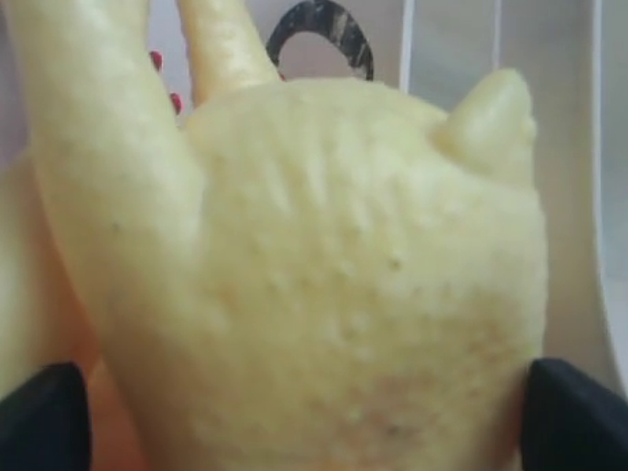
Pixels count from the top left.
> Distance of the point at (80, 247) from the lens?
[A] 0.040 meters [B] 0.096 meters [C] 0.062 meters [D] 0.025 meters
[B]
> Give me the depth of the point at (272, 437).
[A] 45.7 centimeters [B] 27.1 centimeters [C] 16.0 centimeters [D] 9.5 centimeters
[D]
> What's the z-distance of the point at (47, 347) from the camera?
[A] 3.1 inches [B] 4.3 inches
[B]
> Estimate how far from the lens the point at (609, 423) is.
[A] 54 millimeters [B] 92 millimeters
[B]
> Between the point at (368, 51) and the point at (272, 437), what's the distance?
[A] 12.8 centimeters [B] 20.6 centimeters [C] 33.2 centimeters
[A]
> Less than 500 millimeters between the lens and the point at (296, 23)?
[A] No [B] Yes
[B]
